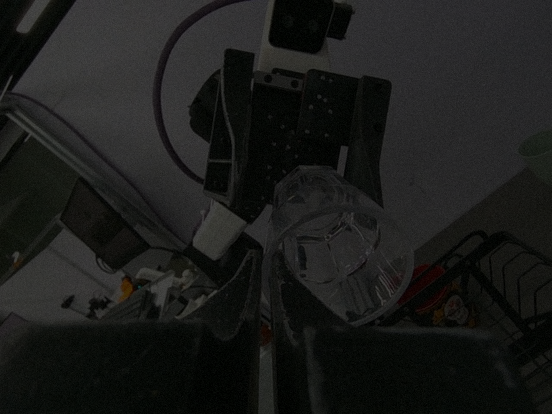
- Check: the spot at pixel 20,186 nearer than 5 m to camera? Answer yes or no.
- yes
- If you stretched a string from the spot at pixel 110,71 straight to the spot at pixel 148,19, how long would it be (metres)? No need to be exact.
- Roughly 0.14 m.
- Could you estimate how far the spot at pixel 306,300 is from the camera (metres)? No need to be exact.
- Looks like 0.09 m.
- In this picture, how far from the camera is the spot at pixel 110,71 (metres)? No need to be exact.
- 0.74 m.
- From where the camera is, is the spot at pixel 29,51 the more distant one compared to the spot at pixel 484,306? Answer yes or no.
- yes
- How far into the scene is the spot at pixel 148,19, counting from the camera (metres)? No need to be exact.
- The spot at pixel 148,19 sits about 0.70 m away.
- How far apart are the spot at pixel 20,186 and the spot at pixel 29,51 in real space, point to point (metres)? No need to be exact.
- About 1.61 m, straight-line.
